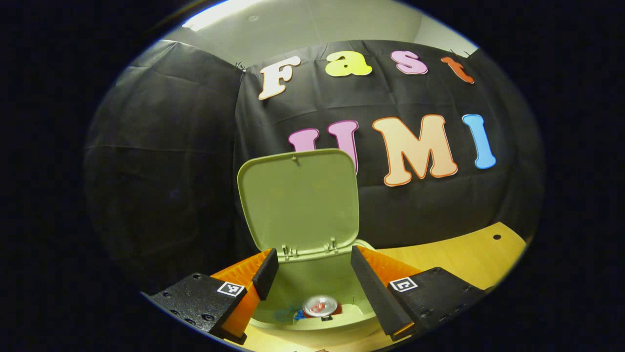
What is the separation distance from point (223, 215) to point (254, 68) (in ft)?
3.313

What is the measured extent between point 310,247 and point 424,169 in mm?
520

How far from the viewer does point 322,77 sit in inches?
23.39

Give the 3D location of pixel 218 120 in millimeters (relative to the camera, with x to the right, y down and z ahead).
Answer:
(-465, -330, 630)

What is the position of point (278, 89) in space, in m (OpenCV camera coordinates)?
(-0.175, -0.520, 0.669)

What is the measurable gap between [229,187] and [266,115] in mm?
451

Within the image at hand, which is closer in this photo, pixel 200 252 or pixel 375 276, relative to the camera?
pixel 375 276

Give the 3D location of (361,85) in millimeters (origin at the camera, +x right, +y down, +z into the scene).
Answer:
(215, -456, 543)

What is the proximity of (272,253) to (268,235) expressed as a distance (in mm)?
112

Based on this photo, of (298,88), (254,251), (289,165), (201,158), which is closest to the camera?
(289,165)

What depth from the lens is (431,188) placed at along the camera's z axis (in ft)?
1.567

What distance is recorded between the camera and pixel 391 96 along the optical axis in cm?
50.6

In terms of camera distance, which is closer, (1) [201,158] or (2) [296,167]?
(2) [296,167]

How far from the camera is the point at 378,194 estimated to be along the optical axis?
558 millimetres

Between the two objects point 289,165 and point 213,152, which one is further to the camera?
point 213,152

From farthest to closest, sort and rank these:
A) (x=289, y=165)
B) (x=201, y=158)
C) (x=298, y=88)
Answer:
(x=298, y=88), (x=201, y=158), (x=289, y=165)

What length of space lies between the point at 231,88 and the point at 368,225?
1075 millimetres

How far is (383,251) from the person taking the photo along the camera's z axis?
52.9 centimetres

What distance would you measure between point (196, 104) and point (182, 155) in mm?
271

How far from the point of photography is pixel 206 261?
473 millimetres

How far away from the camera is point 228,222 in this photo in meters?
0.678

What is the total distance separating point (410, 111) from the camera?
0.483m

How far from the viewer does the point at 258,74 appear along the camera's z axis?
705 millimetres
